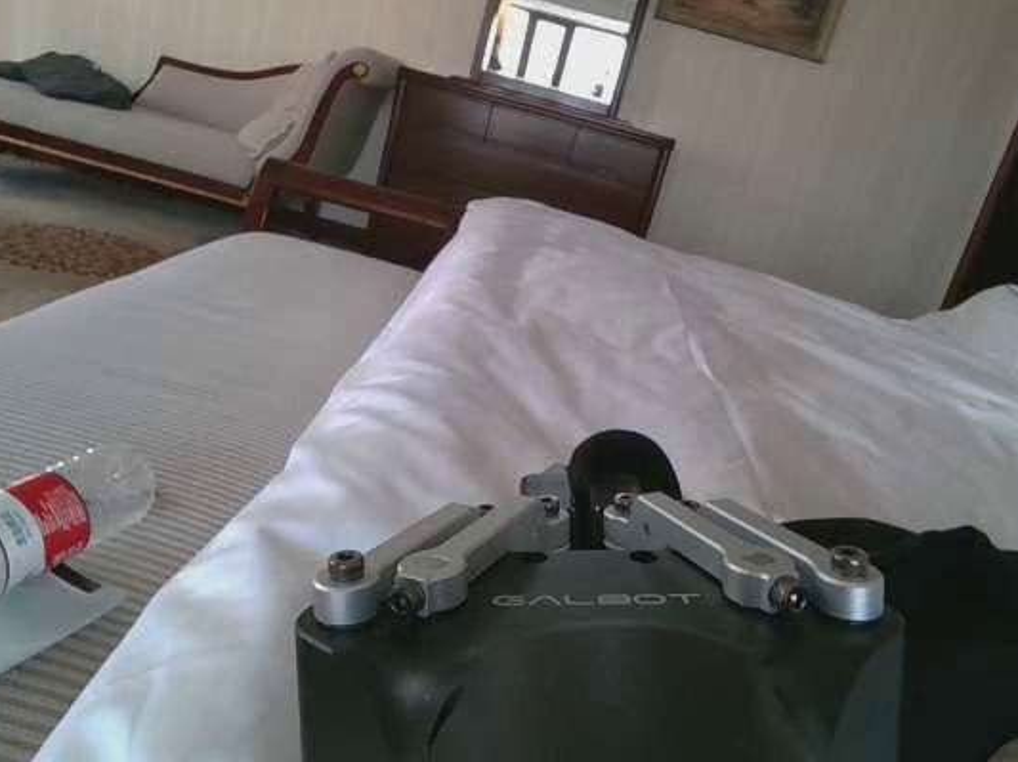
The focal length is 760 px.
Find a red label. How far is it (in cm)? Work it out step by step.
Position in the image: (52, 499)
Endpoints: (35, 475), (74, 552)
Size in pixels = sqrt((74 - 35)**2 + (552 - 475)**2) = 86 px
Real size ~ 5.7 cm
Depth = focal length * real size / size in pixels = 760 * 5.7 / 86 = 50.4 cm
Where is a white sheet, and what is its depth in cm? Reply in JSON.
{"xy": [552, 331], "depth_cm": 79.1}
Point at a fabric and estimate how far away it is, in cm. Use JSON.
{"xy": [60, 75], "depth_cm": 305.0}
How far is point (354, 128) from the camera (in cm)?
313.8
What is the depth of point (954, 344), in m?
1.508
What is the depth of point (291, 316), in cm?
113.2
